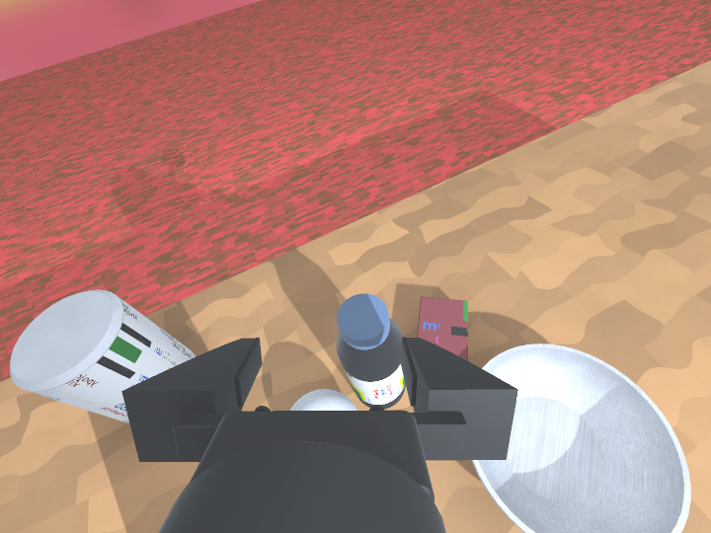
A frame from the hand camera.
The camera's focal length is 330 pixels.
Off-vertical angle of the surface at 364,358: 21 degrees
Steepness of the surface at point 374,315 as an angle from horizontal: 0 degrees
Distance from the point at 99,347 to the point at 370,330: 6.9 inches
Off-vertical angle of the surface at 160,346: 0 degrees
